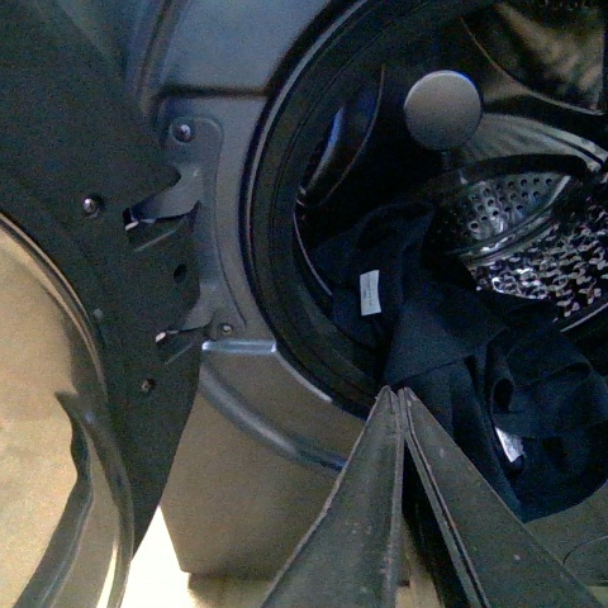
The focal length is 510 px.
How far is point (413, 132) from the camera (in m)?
0.713
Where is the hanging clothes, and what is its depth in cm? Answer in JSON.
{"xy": [532, 404], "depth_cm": 42.8}
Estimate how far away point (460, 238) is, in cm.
83.2
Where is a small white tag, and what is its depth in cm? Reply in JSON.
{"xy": [370, 293], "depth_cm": 47.0}
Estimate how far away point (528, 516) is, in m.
0.445
